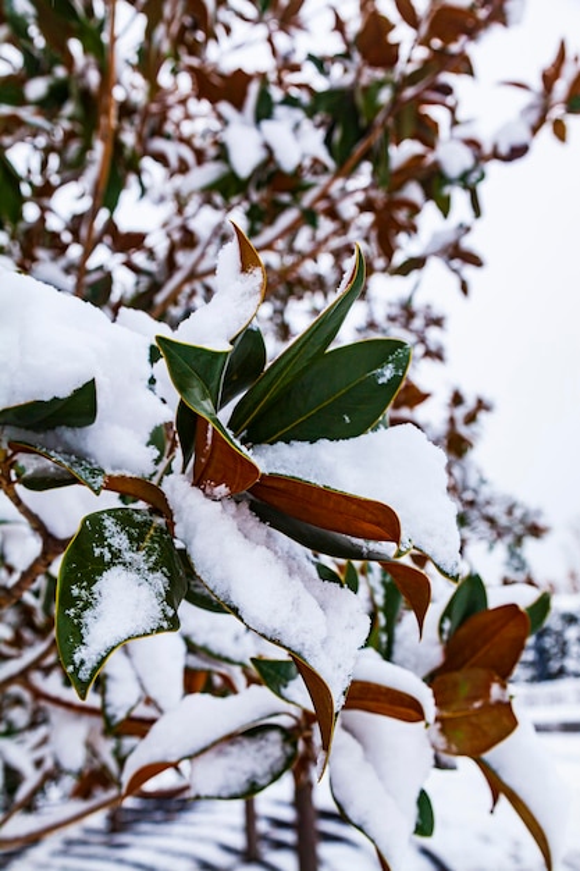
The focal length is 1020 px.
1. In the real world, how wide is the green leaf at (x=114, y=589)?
7.7 centimeters
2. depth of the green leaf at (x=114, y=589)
59.7 centimeters
